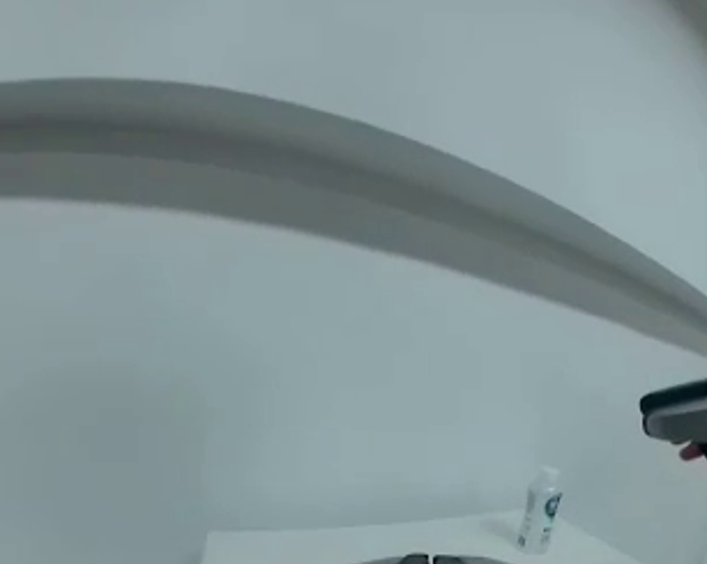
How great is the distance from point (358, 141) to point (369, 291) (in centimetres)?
28.4

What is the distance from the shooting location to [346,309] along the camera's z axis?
705 mm

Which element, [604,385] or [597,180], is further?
[604,385]

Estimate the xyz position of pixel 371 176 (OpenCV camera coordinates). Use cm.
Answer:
(3.5, -22.5, 76.1)

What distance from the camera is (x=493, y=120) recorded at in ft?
2.197

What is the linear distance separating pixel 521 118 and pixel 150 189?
29.15 inches

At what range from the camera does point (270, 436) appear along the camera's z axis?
2.075ft

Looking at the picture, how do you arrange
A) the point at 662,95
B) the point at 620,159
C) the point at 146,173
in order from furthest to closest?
the point at 662,95 → the point at 620,159 → the point at 146,173

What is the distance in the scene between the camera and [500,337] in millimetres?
769

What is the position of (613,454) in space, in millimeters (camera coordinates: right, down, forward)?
(821, 512, 803)

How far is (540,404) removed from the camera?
0.767 metres

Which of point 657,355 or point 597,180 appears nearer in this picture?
point 597,180

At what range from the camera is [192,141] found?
697 millimetres

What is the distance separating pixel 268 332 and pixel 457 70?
63.0cm

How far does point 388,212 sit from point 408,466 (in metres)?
0.551

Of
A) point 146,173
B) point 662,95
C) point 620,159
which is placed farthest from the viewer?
point 662,95

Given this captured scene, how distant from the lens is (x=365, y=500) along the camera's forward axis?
2.101 feet

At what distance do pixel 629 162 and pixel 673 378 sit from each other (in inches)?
32.46

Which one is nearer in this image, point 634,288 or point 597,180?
point 597,180

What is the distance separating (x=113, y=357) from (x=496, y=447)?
2.782 feet

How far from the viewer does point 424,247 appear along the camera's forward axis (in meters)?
0.763

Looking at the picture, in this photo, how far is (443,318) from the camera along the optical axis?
29.33 inches

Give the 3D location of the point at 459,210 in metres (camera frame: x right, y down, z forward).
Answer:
(0.236, -0.171, 0.794)
